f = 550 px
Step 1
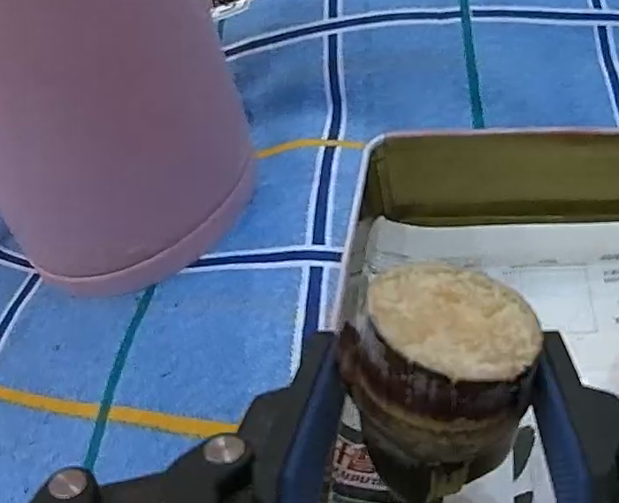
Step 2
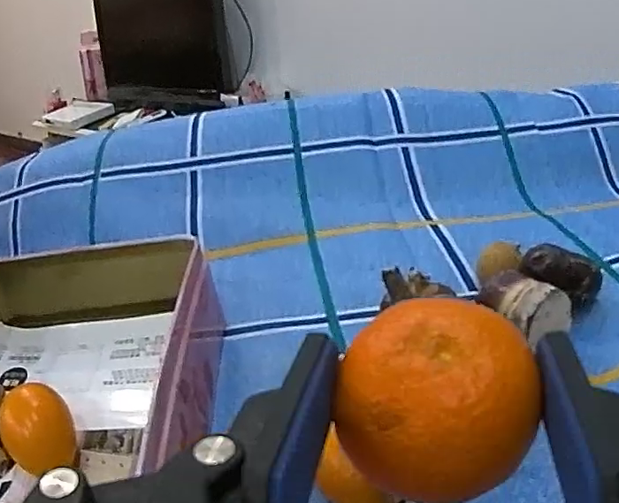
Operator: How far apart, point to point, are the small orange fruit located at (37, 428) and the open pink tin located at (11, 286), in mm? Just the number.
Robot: 126
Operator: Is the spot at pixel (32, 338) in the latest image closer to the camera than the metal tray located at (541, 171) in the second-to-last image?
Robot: no
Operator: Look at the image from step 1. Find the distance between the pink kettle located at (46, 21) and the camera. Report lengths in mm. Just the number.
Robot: 158
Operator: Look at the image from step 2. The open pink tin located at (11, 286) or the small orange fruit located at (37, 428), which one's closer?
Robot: small orange fruit
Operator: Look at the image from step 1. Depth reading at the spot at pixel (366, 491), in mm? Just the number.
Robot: 147
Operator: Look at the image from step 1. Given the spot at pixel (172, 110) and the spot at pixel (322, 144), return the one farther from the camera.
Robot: spot at pixel (322, 144)
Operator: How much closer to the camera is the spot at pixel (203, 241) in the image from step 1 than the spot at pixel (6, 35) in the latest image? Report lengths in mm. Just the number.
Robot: 2710
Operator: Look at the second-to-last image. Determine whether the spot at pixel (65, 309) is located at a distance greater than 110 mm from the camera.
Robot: yes
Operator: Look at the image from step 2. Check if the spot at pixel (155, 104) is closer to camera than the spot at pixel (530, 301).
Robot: no
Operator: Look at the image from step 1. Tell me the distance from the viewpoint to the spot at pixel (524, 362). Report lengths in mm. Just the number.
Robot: 93
